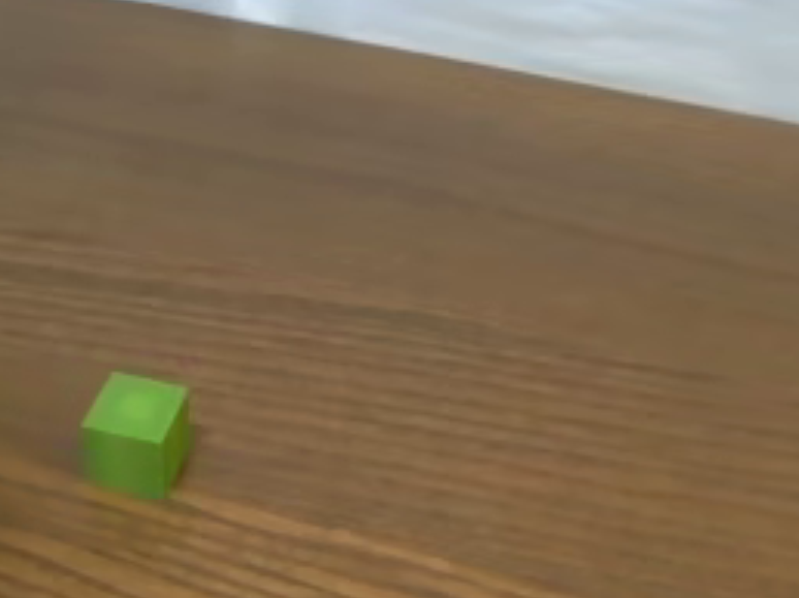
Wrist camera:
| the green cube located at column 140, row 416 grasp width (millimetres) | 33 |
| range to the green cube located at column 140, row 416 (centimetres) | 32.0 |
